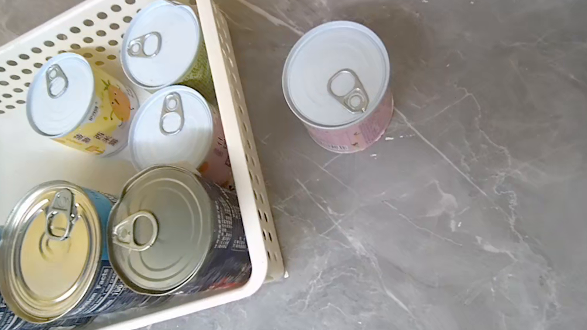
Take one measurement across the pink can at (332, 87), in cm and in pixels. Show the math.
Actual size ≈ 7.1 cm
Endpoints: (284, 92), (388, 82)
Apparent size = √((388 − 284)² + (92 − 82)²) = 104 px
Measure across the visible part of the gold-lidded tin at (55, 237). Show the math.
Actual size ≈ 8.9 cm
Endpoints: (38, 186), (81, 316)
Apparent size = √((81 − 38)² + (316 − 186)²) = 137 px
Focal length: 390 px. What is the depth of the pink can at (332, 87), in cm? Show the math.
Depth = focal length × actual size ÷ apparent size = 390 × 7.1 ÷ 104 = 26.6 cm
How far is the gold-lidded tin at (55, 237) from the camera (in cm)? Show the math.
Depth = focal length × actual size ÷ apparent size = 390 × 8.9 ÷ 137 = 25.3 cm
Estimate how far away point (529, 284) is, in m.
0.267
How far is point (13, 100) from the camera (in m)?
0.423
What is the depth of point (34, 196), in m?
0.273
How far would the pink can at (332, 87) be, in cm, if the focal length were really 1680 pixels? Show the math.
Depth = focal length × actual size ÷ apparent size = 1680 × 7.1 ÷ 104 = 114.7 cm
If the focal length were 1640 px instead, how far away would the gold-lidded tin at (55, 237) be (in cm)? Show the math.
Depth = focal length × actual size ÷ apparent size = 1640 × 8.9 ÷ 137 = 106.5 cm
